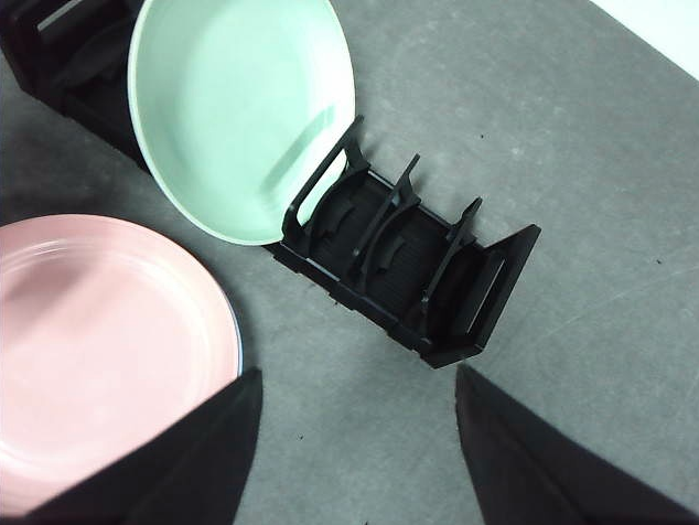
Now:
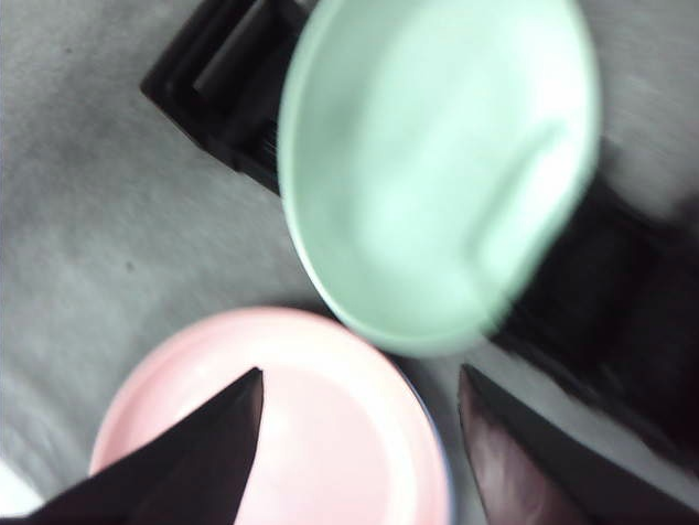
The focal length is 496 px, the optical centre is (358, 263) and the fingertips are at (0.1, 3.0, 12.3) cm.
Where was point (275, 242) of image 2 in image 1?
[95, 176]
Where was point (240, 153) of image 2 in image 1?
[72, 96]
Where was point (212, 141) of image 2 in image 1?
[43, 81]
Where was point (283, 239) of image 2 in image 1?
[104, 175]
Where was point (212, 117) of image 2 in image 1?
[48, 58]
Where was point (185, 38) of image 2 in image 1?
out of view
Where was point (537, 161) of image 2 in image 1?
[314, 134]
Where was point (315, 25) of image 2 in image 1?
out of view
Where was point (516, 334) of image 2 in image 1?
[298, 252]
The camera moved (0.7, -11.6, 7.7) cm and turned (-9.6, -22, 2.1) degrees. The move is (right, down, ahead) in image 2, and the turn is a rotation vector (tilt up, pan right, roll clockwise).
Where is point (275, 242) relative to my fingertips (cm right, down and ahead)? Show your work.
Same point in image 1: (95, 176)
Lens distortion: small
Without the rotation = (95, 176) rotated by (9.6, 22, -2.1) degrees = (297, 107)
Disparity in y = 107 - 242 = -135 px
Pixels from centre = 107 - 263 = -156 px
Depth = (focal length * move down - pixels from centre * move ahead) / disparity = (496 * (-11.6) - (-156) * 7.7) / (-135) = (-5753.6 - (-1201.2)) / (-135) = -4552.4 / (-135) = 33.7 cm
Right of the camera = (x - centre x) * depth / focal length = (275 - 358) * 33.7 / 496 = -5.6 cm
Down from the camera = (y - centre y) * depth / focal length = (242 - 263) * 33.7 / 496 = -1.4 cm
From the fingertips = (right, down, depth) - fingertips = (-5.6, -1.4, 33.7) - (0.1, 3.0, 12.3) = (-5.7, -4.4, 21.4) cm
Between the fingers? no
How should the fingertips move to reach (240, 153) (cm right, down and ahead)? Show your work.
Same point in image 1: (72, 96)
Lens distortion: small
Without the rotation = (72, 96) rotated by (9.6, 22, -2.1) degrees = (272, 33)
Disparity in y = 33 - 153 = -120 px
Pixels from centre = 33 - 263 = -230 px
Depth = (focal length * move down - pixels from centre * move ahead) / disparity = (496 * (-11.6) - (-230) * 7.7) / (-120) = (-5753.6 - (-1771)) / (-120) = -3982.6 / (-120) = 33.2 cm
Right of the camera = (x - centre x) * depth / focal length = (240 - 358) * 33.2 / 496 = -7.9 cm
Down from the camera = (y - centre y) * depth / focal length = (153 - 263) * 33.2 / 496 = -7.4 cm
From the fingertips = (right, down, depth) - fingertips = (-7.9, -7.4, 33.2) - (0.1, 3.0, 12.3) = (-8.0, -10.4, 20.9) cm
Between the fingers? no
